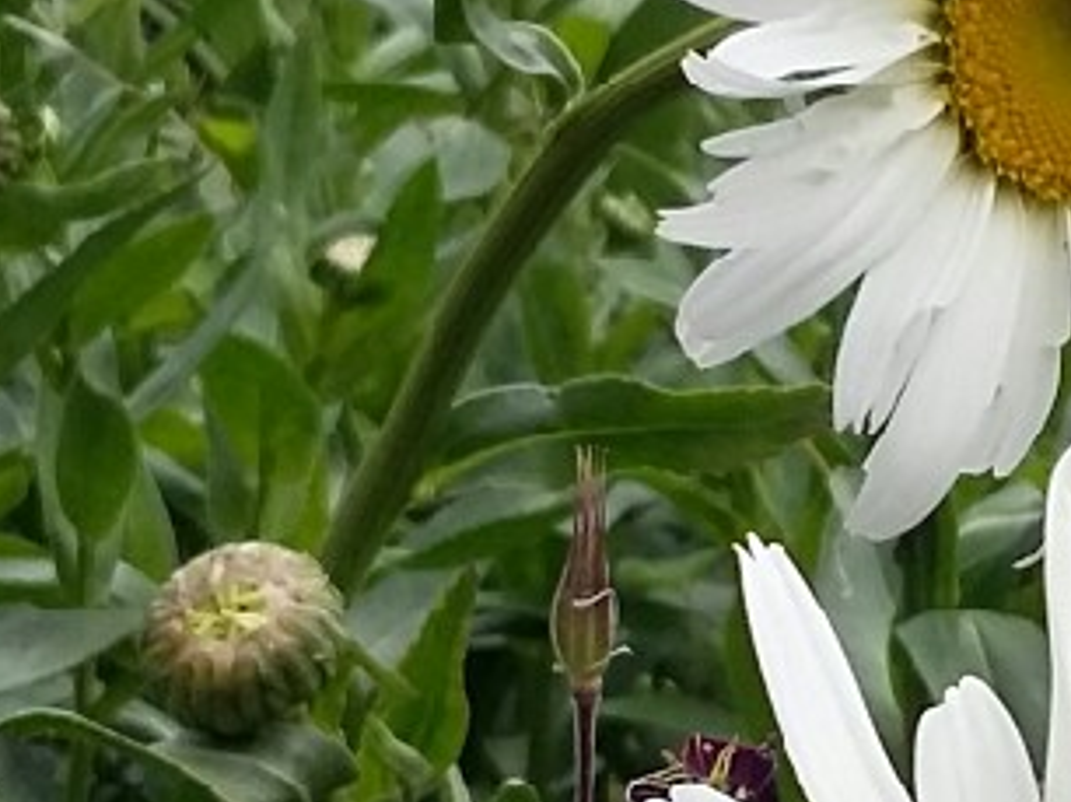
What's the camera's distance to the green stem @ column 481, row 302?
A) 0.099 m
B) 0.051 m
C) 0.193 m
D) 0.374 m
D) 0.374 m
Depth of point column 960, row 257 from the viewer?
A) 0.448 m
B) 0.284 m
A) 0.448 m
Estimate how far from the lens point column 964, row 33 is.
A) 0.656 m
B) 0.970 m
C) 0.301 m
D) 0.444 m
D) 0.444 m
Judging from the image, how far is the green stem @ column 481, row 302 from point column 960, row 257?
A) 0.038 m
B) 0.081 m
B) 0.081 m
